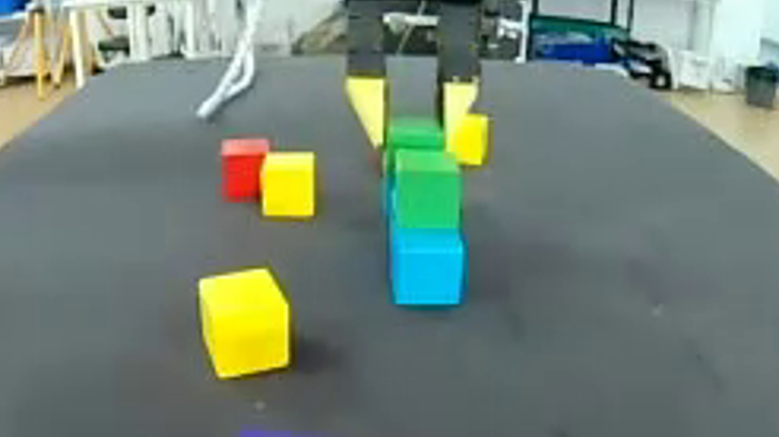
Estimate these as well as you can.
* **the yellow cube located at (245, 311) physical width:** 3.1 centimeters
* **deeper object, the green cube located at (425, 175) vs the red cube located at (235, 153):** The red cube
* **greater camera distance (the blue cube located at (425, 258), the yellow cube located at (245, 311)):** The blue cube
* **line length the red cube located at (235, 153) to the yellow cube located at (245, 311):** 18.9 centimeters
